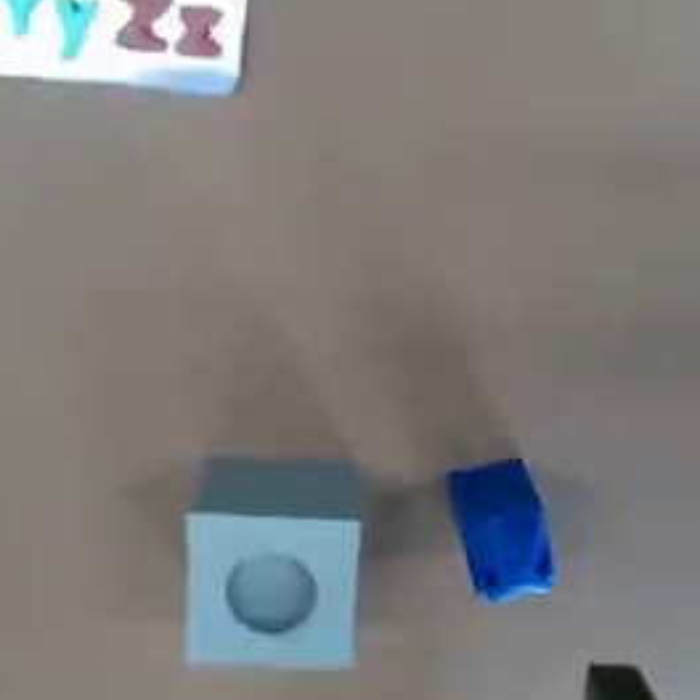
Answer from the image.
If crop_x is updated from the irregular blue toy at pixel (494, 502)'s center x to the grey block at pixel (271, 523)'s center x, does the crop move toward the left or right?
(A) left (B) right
A
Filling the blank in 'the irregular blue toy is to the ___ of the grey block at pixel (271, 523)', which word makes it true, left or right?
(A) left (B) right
B
